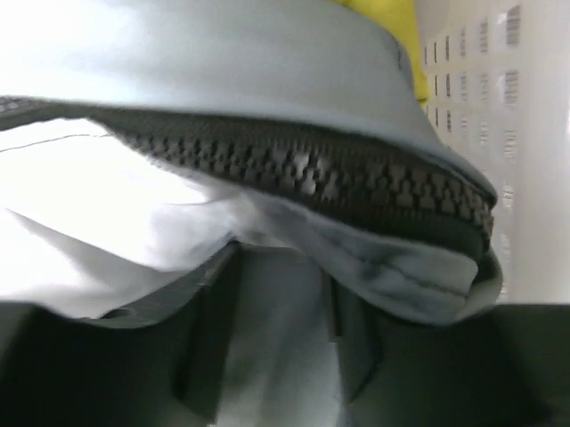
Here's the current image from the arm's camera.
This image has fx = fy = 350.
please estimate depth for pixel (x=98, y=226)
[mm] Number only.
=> 124
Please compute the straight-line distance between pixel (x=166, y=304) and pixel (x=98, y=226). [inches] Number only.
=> 2
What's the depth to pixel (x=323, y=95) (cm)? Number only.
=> 10
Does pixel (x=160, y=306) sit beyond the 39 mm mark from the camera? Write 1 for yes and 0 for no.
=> 1
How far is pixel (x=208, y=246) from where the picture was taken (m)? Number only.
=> 0.12
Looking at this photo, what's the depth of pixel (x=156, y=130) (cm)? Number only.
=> 10
